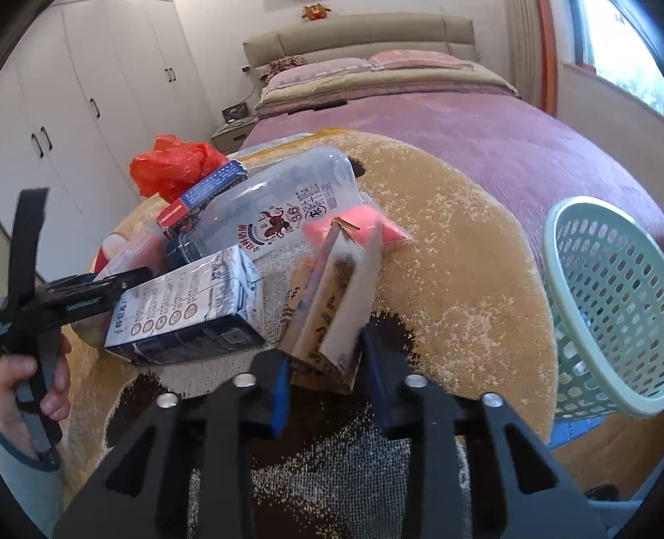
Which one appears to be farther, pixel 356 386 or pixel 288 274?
pixel 288 274

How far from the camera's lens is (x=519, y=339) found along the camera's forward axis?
11.6 centimetres

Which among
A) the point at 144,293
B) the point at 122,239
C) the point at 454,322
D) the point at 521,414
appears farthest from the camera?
the point at 122,239

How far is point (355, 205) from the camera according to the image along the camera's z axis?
19.1 centimetres

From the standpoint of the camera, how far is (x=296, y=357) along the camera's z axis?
96mm

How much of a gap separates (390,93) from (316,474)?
1623 millimetres

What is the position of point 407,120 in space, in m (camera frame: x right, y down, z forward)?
(0.294, -0.584, 0.864)

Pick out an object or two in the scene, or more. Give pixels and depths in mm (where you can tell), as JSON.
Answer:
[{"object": "mint-green mesh basket", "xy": [609, 308]}, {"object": "yellow rug", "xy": [458, 266], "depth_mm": 156}, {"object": "brown cardboard packet", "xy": [336, 304]}]

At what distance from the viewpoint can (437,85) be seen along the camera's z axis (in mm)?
1160

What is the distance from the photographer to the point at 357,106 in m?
1.104

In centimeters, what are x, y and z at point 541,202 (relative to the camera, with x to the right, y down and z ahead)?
(48.6, -15.5, 44.1)

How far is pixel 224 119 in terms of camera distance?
6.386ft

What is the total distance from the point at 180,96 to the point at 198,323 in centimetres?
211.2

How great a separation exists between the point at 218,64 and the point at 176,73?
17.32 inches

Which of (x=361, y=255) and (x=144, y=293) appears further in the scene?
(x=144, y=293)

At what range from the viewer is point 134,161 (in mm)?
153

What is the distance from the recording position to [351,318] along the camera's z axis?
10.7cm

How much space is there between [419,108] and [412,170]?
40.25 inches
